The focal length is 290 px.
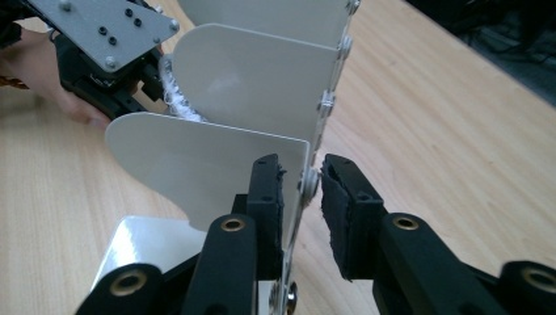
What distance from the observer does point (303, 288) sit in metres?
0.223

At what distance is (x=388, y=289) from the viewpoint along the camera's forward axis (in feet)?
0.226

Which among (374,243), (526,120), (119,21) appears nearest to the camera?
(374,243)

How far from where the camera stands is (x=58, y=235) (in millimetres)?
236

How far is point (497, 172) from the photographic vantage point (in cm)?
29.2

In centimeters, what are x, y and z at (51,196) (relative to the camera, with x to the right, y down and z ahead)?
(-20.3, 3.5, 25.4)

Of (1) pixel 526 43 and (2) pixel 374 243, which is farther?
(1) pixel 526 43

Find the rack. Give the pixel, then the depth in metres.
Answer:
(217,163), 0.135 metres

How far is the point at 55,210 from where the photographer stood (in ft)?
0.811

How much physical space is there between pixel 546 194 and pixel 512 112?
0.367 ft

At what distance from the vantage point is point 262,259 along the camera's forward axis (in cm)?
7.6

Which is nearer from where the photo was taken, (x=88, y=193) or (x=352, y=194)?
(x=352, y=194)

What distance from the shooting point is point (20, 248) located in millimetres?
228

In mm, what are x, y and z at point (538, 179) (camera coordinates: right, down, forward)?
(267, 22, 290)

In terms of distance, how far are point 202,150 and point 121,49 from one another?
10.5 centimetres

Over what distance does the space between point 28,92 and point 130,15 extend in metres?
0.236

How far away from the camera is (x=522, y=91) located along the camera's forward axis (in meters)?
0.364

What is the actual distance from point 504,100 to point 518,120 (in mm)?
32
